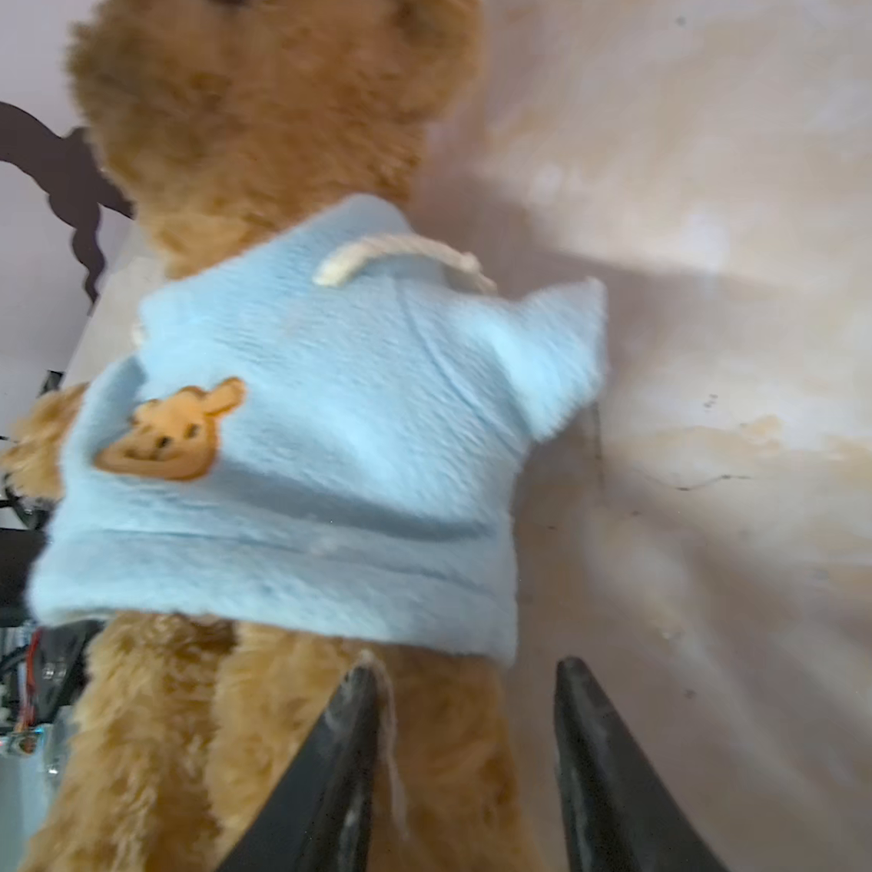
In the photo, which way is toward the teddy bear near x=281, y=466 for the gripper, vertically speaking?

Up

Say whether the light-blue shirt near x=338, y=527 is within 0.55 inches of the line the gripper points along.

No

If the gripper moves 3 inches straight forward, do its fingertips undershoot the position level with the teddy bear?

No

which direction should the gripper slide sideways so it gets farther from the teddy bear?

Right

